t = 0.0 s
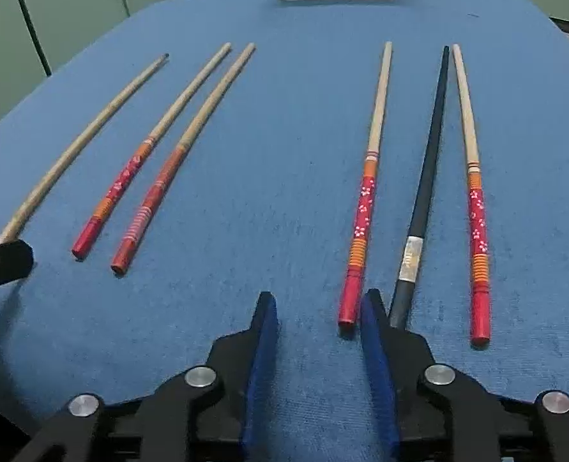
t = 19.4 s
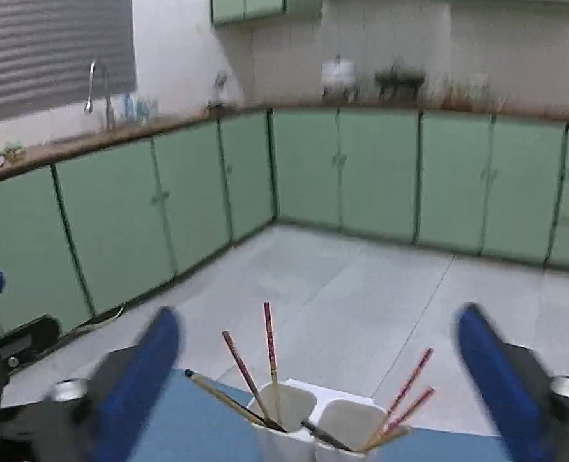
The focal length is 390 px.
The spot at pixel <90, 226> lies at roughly 151.2 cm from the camera.
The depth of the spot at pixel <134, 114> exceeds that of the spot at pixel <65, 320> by 66.6 cm.
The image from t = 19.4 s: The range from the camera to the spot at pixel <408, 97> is 207.2 cm.
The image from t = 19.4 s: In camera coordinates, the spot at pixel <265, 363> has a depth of 137.6 cm.
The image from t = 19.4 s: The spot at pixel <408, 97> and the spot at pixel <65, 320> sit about 209.5 cm from each other.
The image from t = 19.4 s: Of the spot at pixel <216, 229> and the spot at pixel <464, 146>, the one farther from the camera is the spot at pixel <216, 229>.
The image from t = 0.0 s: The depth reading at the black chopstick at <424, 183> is 16.3 cm.
